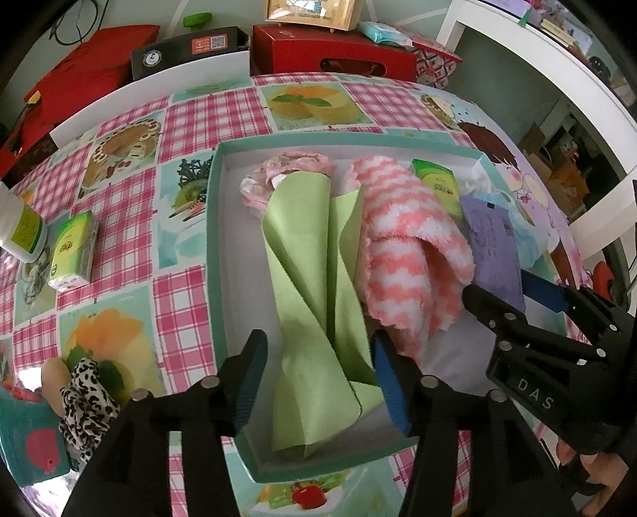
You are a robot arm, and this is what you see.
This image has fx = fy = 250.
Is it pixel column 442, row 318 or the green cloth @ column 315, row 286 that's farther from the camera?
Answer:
pixel column 442, row 318
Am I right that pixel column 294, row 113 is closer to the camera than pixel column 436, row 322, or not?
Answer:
No
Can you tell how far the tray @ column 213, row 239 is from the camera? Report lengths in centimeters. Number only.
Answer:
13.8
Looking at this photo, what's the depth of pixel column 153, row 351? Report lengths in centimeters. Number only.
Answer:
13.0
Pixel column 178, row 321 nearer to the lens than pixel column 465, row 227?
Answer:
Yes
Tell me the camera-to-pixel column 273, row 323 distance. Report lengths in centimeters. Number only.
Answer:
14.6
